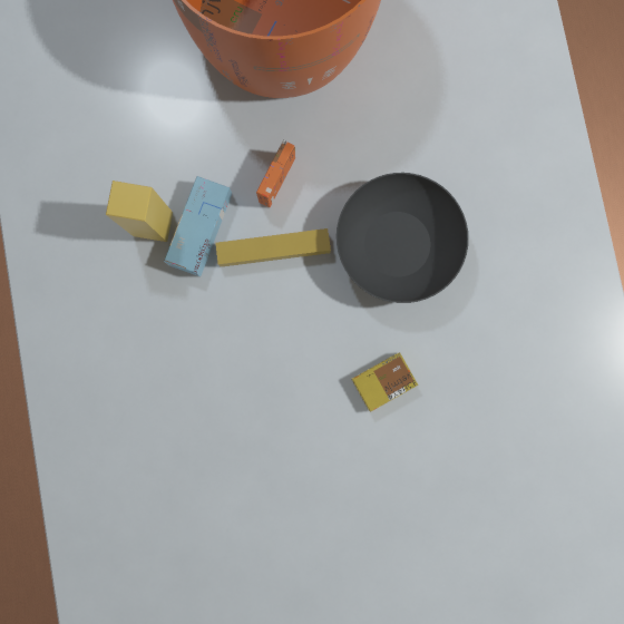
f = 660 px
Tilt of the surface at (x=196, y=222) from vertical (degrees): 90
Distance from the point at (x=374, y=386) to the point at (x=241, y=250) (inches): 7.1
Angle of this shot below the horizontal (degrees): 85
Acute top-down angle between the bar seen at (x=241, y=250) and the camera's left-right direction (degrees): 7
